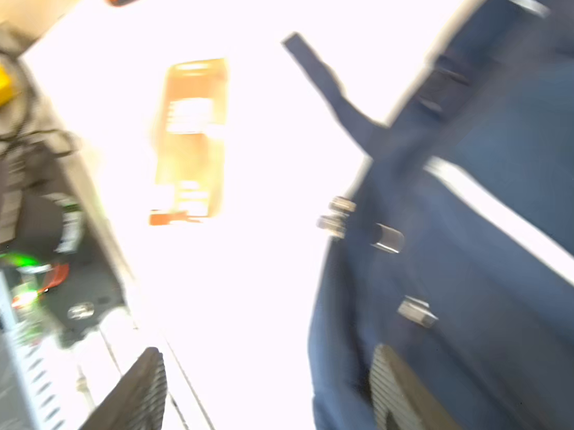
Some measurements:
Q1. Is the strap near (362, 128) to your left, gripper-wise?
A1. no

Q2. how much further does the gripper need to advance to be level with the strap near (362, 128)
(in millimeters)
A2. 226 mm

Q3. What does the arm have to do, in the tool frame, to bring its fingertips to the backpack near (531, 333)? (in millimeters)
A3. 118 mm right, then 41 mm down, then 46 mm forward

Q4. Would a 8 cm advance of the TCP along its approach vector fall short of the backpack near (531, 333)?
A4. no

